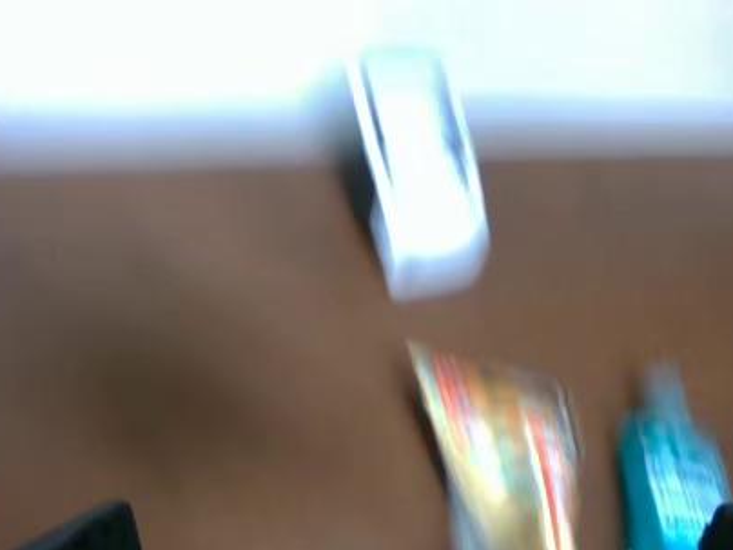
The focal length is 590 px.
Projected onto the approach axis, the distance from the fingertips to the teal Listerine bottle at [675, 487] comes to 237 millimetres.
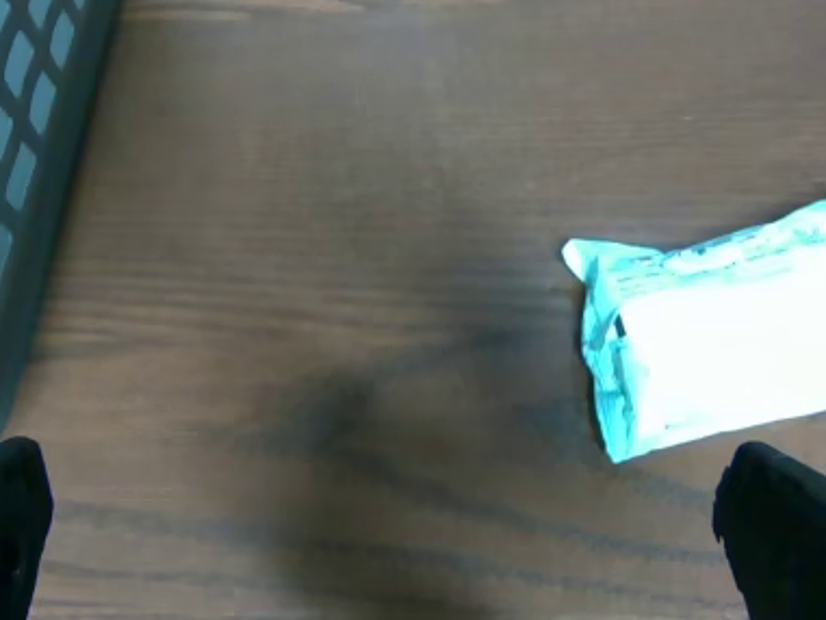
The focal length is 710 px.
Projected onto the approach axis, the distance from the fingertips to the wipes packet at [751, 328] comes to 130 millimetres.
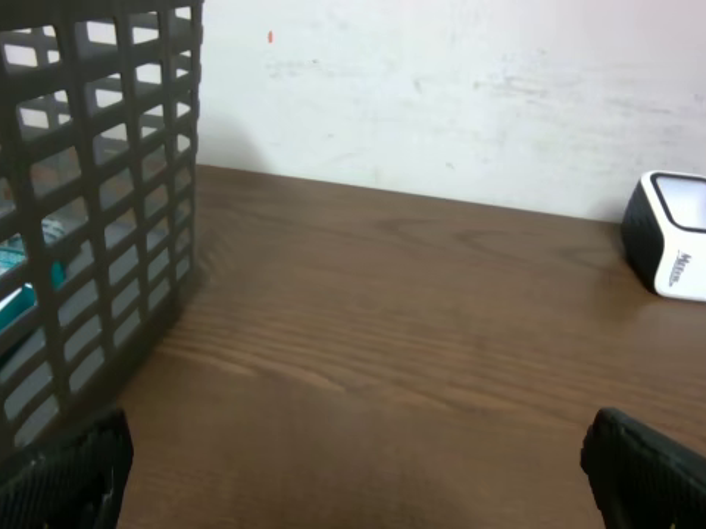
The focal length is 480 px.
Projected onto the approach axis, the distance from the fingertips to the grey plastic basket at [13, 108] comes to 91 millimetres.
